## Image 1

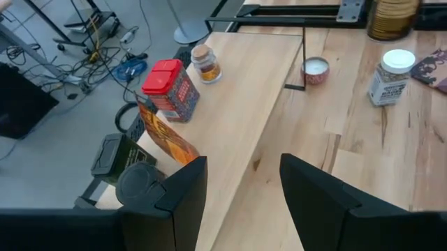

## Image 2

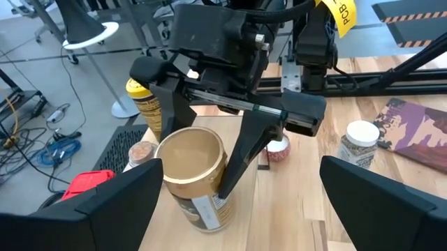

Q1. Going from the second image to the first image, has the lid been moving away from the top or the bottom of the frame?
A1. the bottom

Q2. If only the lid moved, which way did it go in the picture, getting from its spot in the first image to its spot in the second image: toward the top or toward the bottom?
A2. toward the bottom

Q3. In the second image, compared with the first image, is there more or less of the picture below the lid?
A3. less

